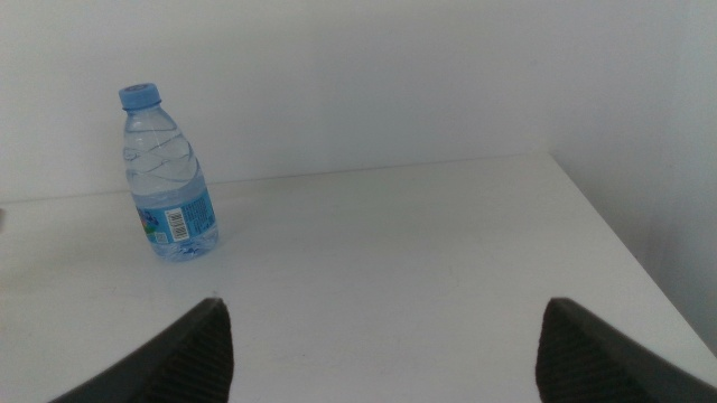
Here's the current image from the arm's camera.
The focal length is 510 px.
Please tell me how long the bottle is. 16.6 cm
If I'm looking through this camera, how far away is the bottle? 46.0 cm
